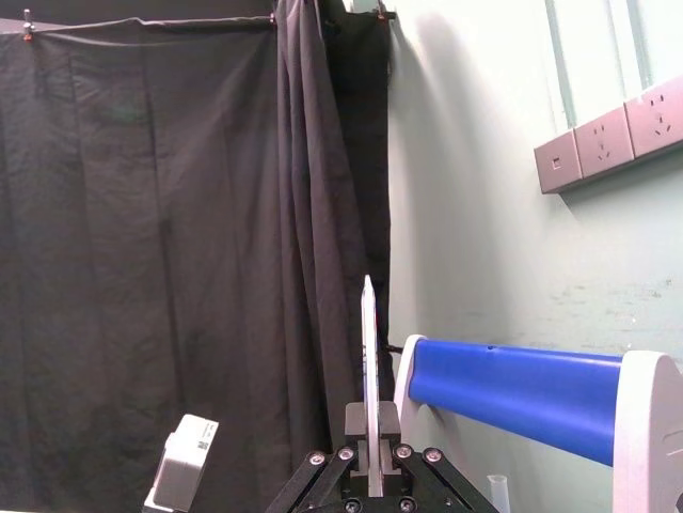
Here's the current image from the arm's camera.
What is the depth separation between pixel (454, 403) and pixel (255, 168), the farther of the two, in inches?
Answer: Around 29.9 inches deeper.
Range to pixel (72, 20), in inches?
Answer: That's 46.9 inches.
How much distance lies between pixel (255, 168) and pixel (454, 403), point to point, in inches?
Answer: ~36.8 inches
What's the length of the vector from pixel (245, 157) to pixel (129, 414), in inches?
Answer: I get 29.5 inches.
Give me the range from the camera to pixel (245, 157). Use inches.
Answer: The camera is 46.4 inches from pixel (245, 157).
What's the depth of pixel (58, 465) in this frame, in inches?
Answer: It's about 41.6 inches away.
